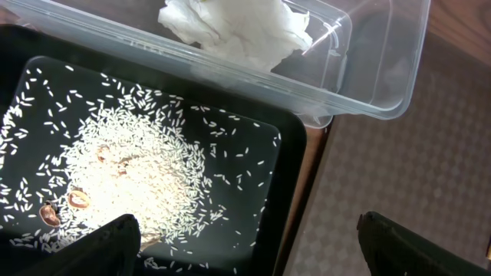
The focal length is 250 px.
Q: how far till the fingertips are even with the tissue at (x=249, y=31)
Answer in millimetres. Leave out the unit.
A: 185
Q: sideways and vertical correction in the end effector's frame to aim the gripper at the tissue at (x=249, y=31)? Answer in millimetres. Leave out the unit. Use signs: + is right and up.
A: 3, 60
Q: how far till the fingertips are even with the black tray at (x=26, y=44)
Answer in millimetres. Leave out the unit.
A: 147
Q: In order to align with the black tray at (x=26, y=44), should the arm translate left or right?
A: left
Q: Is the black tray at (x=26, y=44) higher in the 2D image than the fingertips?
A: yes
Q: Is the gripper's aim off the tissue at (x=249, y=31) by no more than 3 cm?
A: no
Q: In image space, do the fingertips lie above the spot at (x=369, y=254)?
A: yes
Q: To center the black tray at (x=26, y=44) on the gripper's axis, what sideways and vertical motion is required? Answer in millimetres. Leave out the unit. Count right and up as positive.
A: -183, 52
